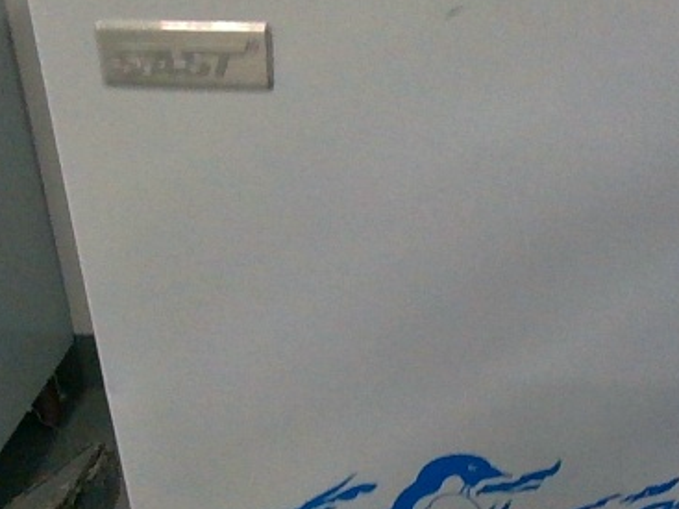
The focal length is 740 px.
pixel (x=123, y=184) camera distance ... 13 inches
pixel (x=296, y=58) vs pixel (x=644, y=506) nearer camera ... pixel (x=296, y=58)
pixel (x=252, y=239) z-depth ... 13 inches
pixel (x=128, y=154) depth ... 13 inches
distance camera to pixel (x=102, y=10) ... 12 inches
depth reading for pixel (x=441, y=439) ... 15 inches
